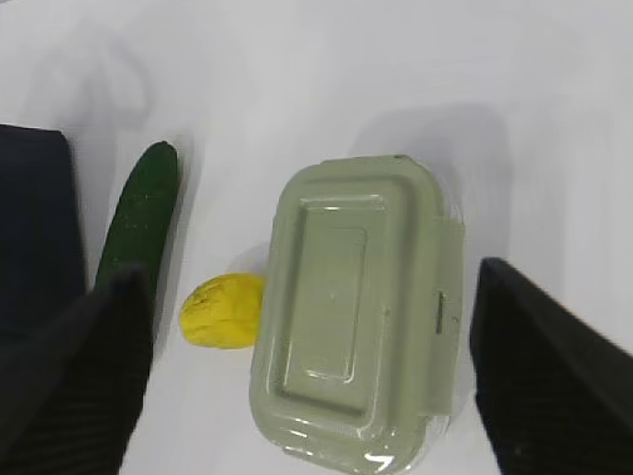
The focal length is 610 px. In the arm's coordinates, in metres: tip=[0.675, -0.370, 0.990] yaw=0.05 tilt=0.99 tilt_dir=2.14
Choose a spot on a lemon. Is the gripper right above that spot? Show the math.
Lemon: at (219, 317)
Going straight down, the gripper lands at: (585, 366)
Error right in the picture ≈ -0.194 m
Error up in the picture ≈ 0.038 m
Picture right, in the arm's axes = (cos(yaw), sin(yaw)) = (cos(0.05), sin(0.05)) = (0.999, 0.050)
Picture up, in the arm's axes = (-sin(yaw), cos(yaw)) = (-0.050, 0.999)
Move = error right × picture right + error up × picture up = -0.194 × (0.999, 0.050) + 0.038 × (-0.050, 0.999) = (-0.196, 0.028) m
Goal = tip + move = (0.675, -0.370) + (-0.196, 0.028) = (0.479, -0.342) m
Length of the move = √((-0.196)² + 0.028²) = 0.198 m
Lined up (within 0.02 m)? 0.198 ≥ 0.02, so no
